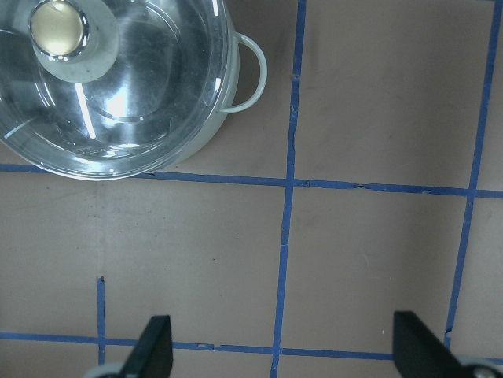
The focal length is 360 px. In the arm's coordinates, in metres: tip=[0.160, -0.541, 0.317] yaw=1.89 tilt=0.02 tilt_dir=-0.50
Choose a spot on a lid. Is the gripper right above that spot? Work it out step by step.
Lid: pixel (111, 83)
Spot straight below the gripper: (267, 207)
Error right in the image ≈ -0.149 m
Error up in the image ≈ 0.141 m
Image right, in the arm's axes = (cos(yaw), sin(yaw)) = (cos(1.89), sin(1.89)) = (-0.314, 0.949)
Image up, in the arm's axes = (-sin(yaw), cos(yaw)) = (-0.949, -0.314)
Move = error right × image right + error up × image up = -0.149 × (-0.314, 0.949) + 0.141 × (-0.949, -0.314) = (-0.087, -0.186) m
Goal = tip + move = (0.160, -0.541) + (-0.087, -0.186) = (0.073, -0.727) m
Distance to move = √((-0.087)² + (-0.186)²) = 0.205 m
Lined up (within 0.02 m)? 0.205 ≥ 0.02, so no
